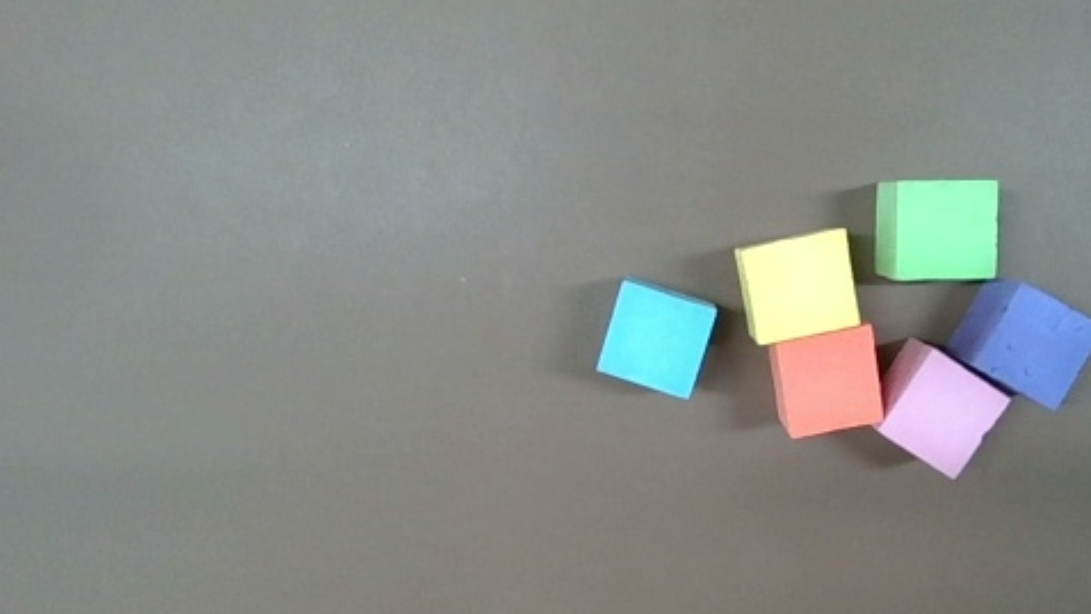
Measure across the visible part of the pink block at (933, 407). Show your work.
Physical span ≈ 6.1 cm
Edge pixels: (906, 448), (961, 366)
Apparent span = √((961 - 906)² + (448 - 366)²) = 99 px
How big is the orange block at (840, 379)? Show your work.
Physical span ≈ 6.5 cm
Edge pixels: (774, 392), (877, 372)
Apparent span = √((877 - 774)² + (392 - 372)²) = 105 px
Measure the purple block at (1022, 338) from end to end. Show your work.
Physical span ≈ 7.7 cm
Edge pixels: (970, 306), (1077, 371)
Apparent span = √((1077 - 970)² + (371 - 306)²) = 125 px
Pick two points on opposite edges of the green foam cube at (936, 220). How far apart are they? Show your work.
Physical span ≈ 5.8 cm
Edge pixels: (936, 181), (936, 279)
Apparent span = 279 - 181 = 98 px
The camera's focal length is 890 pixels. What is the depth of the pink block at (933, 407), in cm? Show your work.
Depth = focal length · physical span / apparent span = 890 · 6.1 / 99 = 54.8 cm
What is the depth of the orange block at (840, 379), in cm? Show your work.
Depth = focal length · physical span / apparent span = 890 · 6.5 / 105 = 55.1 cm
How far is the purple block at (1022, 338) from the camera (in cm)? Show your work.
Depth = focal length · physical span / apparent span = 890 · 7.7 / 125 = 54.8 cm
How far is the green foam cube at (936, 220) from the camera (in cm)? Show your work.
Depth = focal length · physical span / apparent span = 890 · 5.8 / 98 = 52.7 cm
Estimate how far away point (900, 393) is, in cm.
55.7
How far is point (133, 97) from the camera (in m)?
0.58
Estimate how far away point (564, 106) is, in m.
0.58
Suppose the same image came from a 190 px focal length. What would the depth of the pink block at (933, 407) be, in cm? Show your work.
Depth = focal length · physical span / apparent span = 190 · 6.1 / 99 = 11.7 cm
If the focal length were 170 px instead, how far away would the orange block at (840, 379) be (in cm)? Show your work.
Depth = focal length · physical span / apparent span = 170 · 6.5 / 105 = 10.5 cm
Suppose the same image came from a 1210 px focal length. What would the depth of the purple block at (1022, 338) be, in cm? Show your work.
Depth = focal length · physical span / apparent span = 1210 · 7.7 / 125 = 74.5 cm
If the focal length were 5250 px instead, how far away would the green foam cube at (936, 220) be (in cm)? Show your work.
Depth = focal length · physical span / apparent span = 5250 · 5.8 / 98 = 310.7 cm
